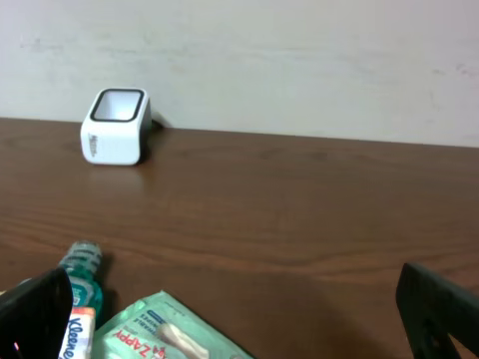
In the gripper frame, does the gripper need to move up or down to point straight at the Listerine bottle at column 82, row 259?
Down.
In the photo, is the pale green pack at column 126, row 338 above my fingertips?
No.
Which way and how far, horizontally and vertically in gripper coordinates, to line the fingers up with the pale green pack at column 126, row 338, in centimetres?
Left by 6.9 centimetres, down by 11.8 centimetres.
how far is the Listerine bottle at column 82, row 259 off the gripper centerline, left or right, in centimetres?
Left by 13.0 centimetres.
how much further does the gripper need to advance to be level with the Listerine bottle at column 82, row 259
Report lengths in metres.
0.157 metres.
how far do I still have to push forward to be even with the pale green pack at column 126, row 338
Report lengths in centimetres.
8.0 centimetres.
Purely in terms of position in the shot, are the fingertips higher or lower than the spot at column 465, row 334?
Higher.
